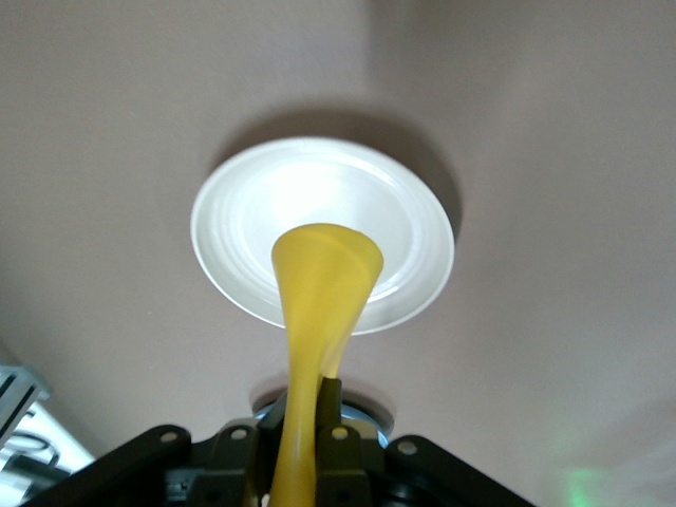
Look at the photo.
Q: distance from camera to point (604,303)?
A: About 35.6 cm
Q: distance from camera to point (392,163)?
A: About 25.3 cm
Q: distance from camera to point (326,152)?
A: About 25.9 cm
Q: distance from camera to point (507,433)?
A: About 54.8 cm
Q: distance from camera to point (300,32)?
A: About 22.8 cm
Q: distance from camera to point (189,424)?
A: About 62.5 cm
